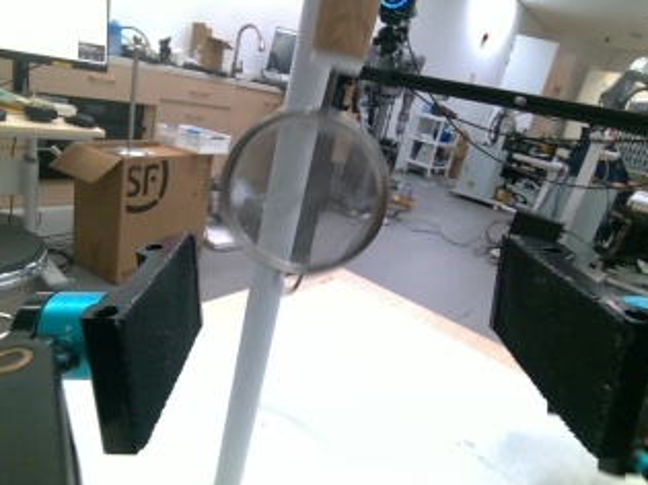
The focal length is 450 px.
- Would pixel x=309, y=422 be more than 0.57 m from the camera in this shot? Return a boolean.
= False
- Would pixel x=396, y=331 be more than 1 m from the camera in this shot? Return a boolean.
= False
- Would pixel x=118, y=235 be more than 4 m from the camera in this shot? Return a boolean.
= False
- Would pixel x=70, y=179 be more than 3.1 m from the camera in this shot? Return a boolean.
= False
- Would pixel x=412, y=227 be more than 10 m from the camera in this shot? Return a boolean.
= False
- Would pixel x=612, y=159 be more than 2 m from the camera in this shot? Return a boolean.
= True
